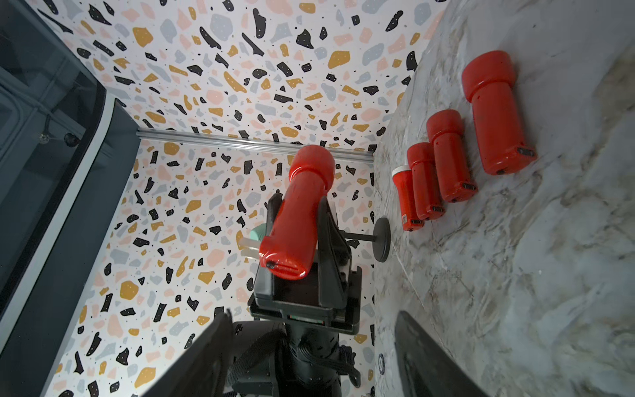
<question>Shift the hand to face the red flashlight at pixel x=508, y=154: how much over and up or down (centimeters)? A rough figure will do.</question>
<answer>Right: 18 centimeters / up: 3 centimeters.</answer>
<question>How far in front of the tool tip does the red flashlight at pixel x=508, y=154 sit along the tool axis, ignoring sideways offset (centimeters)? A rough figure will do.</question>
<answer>14 centimeters.</answer>
